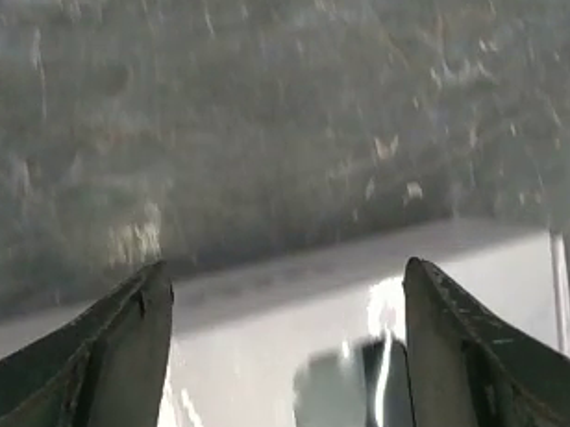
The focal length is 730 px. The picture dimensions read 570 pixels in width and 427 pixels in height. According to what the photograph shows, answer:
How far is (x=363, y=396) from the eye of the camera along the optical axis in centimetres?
23.7

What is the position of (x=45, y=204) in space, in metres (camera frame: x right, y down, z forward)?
(-0.080, -0.003, 0.245)

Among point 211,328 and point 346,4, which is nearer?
point 211,328

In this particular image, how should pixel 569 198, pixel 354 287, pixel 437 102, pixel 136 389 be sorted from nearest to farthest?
pixel 136 389
pixel 354 287
pixel 437 102
pixel 569 198

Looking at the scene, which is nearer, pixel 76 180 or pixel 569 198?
pixel 76 180

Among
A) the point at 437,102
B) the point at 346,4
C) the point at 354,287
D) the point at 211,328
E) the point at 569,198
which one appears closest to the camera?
the point at 211,328

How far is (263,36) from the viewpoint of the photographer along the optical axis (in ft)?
0.906

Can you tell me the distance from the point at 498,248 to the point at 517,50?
12.2cm

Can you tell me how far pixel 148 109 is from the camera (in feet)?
0.847

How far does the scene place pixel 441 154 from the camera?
0.320 m

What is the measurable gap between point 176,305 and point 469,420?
15.2 centimetres

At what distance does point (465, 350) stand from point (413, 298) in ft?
0.131

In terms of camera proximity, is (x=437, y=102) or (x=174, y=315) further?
(x=437, y=102)

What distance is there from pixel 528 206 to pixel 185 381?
208mm

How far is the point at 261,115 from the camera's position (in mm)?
279

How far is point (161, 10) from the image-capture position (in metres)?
0.257

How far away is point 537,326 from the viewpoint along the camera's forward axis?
0.269 m

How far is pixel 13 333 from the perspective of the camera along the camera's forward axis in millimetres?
231

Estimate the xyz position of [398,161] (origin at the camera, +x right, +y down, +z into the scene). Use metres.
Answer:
(0.049, -0.022, 0.310)

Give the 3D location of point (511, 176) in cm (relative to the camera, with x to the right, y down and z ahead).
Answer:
(10.7, -1.8, 34.1)

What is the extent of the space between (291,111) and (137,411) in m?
0.184

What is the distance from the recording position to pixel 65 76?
244 millimetres

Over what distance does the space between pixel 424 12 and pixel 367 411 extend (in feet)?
0.561
